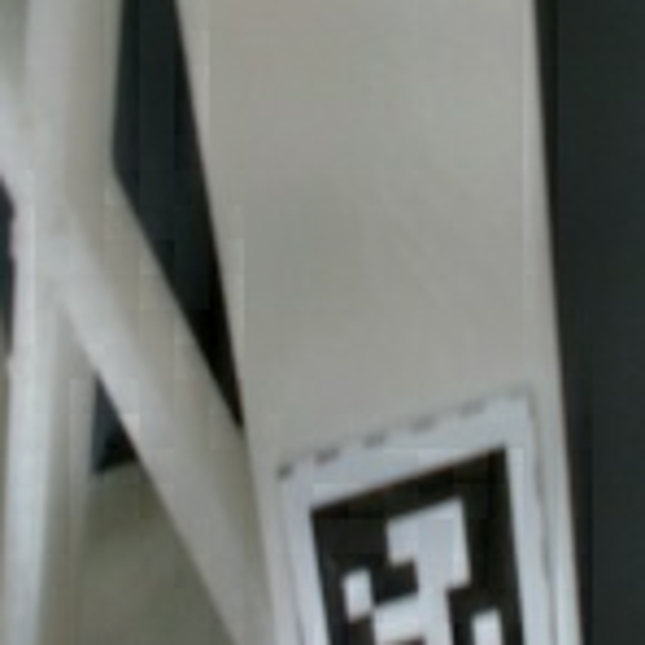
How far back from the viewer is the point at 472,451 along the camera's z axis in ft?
0.22

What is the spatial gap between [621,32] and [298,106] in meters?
0.11

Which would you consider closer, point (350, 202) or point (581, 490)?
point (350, 202)

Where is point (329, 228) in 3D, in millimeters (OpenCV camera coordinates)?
(1, -5, 65)

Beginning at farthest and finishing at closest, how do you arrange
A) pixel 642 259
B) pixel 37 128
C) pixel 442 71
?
pixel 642 259, pixel 37 128, pixel 442 71

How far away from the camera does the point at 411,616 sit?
0.07 meters

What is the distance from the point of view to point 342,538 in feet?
0.22

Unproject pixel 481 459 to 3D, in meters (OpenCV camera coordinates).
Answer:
(0.015, 0.008, 0.066)

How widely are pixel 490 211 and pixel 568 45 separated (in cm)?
10.3

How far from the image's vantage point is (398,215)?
0.209 ft

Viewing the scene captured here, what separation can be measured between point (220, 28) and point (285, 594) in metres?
0.03

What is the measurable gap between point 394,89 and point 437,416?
18 mm

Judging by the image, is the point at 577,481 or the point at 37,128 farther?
the point at 577,481

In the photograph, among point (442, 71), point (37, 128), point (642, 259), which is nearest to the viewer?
point (442, 71)

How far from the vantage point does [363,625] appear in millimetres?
69

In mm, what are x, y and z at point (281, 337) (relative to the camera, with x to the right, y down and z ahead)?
(-4, 1, 67)

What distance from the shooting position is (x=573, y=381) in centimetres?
16.4

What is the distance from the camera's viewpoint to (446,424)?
66mm

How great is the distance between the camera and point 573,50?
0.500 feet

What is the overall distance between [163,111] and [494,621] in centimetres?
11.9

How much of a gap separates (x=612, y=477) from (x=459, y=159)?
124mm

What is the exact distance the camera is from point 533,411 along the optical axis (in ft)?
0.21

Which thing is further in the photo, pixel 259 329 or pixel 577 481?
pixel 577 481
